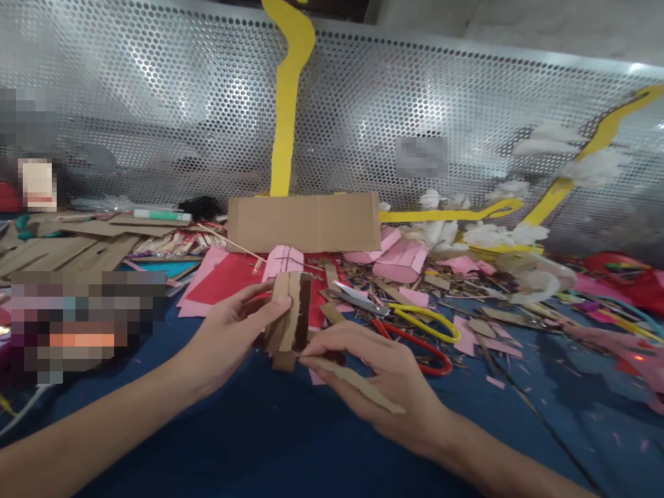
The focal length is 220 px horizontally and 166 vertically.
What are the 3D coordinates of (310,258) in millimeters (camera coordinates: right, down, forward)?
(-49, 28, 464)

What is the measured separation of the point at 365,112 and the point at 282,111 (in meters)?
0.17

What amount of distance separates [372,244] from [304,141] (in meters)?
0.33

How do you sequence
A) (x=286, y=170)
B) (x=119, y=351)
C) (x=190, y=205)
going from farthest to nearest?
(x=190, y=205) → (x=286, y=170) → (x=119, y=351)

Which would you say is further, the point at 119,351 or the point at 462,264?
the point at 462,264

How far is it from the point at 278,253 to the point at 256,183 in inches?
10.78

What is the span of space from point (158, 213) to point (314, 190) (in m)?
0.37

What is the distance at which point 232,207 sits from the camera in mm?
437

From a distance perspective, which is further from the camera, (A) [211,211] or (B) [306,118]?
(A) [211,211]

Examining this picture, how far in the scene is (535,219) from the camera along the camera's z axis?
59.3 cm

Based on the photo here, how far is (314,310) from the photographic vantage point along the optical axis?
342 mm

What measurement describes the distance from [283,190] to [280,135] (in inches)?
5.13

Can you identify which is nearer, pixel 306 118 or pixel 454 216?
pixel 306 118

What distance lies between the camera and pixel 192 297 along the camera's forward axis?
0.30 m

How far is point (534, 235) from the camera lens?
59.3 cm

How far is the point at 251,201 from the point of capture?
0.44 meters

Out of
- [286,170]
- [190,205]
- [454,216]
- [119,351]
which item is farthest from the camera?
[454,216]

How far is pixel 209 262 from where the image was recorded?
376 mm

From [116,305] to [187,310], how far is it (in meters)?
0.09

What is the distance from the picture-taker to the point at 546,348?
40.2 cm

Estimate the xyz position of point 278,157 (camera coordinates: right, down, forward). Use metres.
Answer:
(-0.107, -0.240, 0.417)

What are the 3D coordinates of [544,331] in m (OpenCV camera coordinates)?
(0.350, 0.185, 0.434)

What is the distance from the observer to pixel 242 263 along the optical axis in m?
0.41
